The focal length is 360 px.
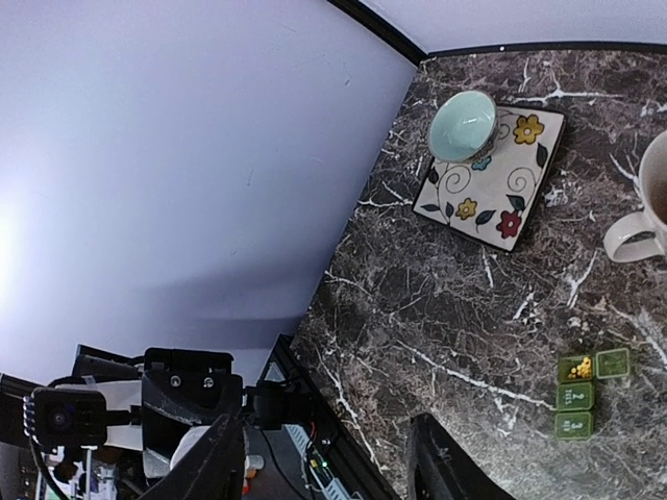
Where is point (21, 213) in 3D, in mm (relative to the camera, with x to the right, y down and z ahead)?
(-554, -69, 490)

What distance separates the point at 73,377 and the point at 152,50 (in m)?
0.56

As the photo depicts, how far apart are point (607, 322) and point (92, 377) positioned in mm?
466

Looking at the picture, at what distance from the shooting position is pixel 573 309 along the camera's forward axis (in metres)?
0.33

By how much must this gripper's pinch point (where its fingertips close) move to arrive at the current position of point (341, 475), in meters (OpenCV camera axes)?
(0.029, 0.326, 0.426)

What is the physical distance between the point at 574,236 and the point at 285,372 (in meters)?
0.62

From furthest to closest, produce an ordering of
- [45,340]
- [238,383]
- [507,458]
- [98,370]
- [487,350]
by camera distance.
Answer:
[45,340], [487,350], [507,458], [98,370], [238,383]

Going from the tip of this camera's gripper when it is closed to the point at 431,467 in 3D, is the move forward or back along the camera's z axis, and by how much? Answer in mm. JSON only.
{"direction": "back", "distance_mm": 21}

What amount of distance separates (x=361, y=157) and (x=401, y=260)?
0.29 m

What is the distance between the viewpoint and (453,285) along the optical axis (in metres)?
0.48

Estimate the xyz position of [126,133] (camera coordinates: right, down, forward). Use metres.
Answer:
(-0.349, -0.207, 0.544)

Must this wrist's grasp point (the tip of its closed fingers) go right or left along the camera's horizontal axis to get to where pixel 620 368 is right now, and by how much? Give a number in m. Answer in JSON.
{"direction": "right", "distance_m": 0.281}

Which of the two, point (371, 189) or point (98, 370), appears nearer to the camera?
point (98, 370)

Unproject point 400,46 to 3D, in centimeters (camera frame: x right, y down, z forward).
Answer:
(16.8, -44.7, 68.2)

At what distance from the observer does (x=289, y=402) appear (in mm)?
591

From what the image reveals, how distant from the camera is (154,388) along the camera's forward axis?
185 mm

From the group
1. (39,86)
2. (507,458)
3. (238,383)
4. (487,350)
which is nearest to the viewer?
(238,383)

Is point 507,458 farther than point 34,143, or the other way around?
point 34,143

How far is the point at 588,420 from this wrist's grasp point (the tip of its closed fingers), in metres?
0.32

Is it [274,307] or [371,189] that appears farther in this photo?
[274,307]

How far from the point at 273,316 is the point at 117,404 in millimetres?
603

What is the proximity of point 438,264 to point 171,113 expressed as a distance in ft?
1.71

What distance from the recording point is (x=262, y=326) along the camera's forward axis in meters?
0.79

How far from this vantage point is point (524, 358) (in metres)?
0.36

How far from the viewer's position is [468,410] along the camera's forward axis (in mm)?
394

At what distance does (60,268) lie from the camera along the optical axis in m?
0.56

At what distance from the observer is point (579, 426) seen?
25.8cm
